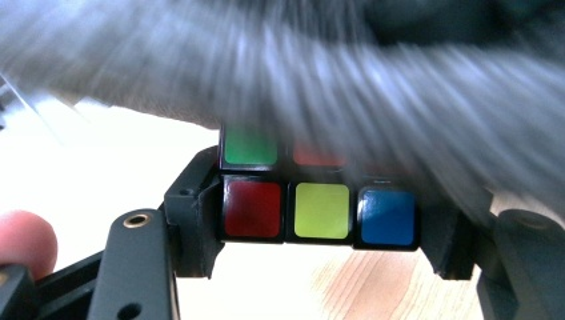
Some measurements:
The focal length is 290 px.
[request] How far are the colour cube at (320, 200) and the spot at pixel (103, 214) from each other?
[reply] 12.0 inches.
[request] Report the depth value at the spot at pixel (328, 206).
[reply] 3.2 inches.
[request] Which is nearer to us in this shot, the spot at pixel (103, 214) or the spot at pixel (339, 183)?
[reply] The spot at pixel (339, 183).
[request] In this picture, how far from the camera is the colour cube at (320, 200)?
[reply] 3.2 inches.
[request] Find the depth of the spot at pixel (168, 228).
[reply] 2.8 inches.
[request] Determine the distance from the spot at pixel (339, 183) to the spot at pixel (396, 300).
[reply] 5.1 inches.
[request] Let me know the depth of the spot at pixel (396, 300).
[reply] 6.7 inches.
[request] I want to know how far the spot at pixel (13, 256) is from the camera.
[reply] 2.5 inches.
